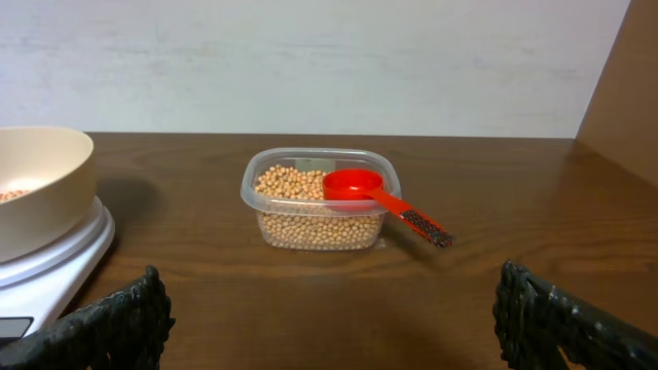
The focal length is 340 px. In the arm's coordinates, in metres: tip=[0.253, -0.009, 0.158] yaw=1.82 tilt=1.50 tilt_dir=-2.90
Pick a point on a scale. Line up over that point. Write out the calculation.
Scale: at (44, 275)
Going straight down, the gripper lands: below the image
Error right in the image ≈ -0.235 m
Error up in the image ≈ 0.140 m
Image right, in the arm's axes = (cos(yaw), sin(yaw)) = (cos(1.82), sin(1.82)) = (-0.247, 0.969)
Image up, in the arm's axes = (-sin(yaw), cos(yaw)) = (-0.969, -0.247)
Move = error right × image right + error up × image up = -0.235 × (-0.247, 0.969) + 0.140 × (-0.969, -0.247) = (-0.078, -0.262) m
Goal = tip + move = (0.253, -0.009) + (-0.078, -0.262) = (0.175, -0.271) m
Distance to move = √((-0.078)² + (-0.262)²) = 0.273 m
Lined up before moving (within 0.02 m)? 0.273 ≥ 0.02, so no
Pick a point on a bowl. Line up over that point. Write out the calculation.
Bowl: at (46, 153)
Going straight down, the gripper lands: below the image
Error right in the image ≈ -0.293 m
Error up in the image ≈ 0.253 m
Image right, in the arm's axes = (cos(yaw), sin(yaw)) = (cos(1.82), sin(1.82)) = (-0.247, 0.969)
Image up, in the arm's axes = (-sin(yaw), cos(yaw)) = (-0.969, -0.247)
Move = error right × image right + error up × image up = -0.293 × (-0.247, 0.969) + 0.253 × (-0.969, -0.247) = (-0.173, -0.346) m
Goal = tip + move = (0.253, -0.009) + (-0.173, -0.346) = (0.080, -0.355) m
Distance to move = √((-0.173)² + (-0.346)²) = 0.387 m
Lined up before moving (within 0.02 m)? 0.387 ≥ 0.02, so no
